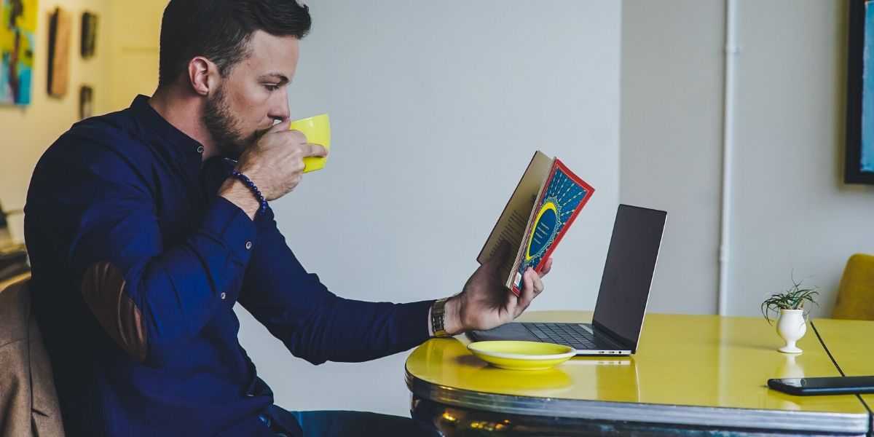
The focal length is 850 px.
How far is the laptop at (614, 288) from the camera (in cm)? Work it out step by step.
Edge pixels: (466, 333), (640, 333)
Actual size ≈ 30.4 cm
Apparent size = 640 - 466 = 174 px
Distance = focal length · actual size / apparent size = 850 · 30.4 / 174 = 148.5 cm
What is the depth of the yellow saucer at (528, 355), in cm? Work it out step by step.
Edge pixels: (468, 349), (576, 350)
Actual size ≈ 16.2 cm
Apparent size = √((576 - 468)² + (350 - 349)²) = 108 px
Distance = focal length · actual size / apparent size = 850 · 16.2 / 108 = 127.5 cm
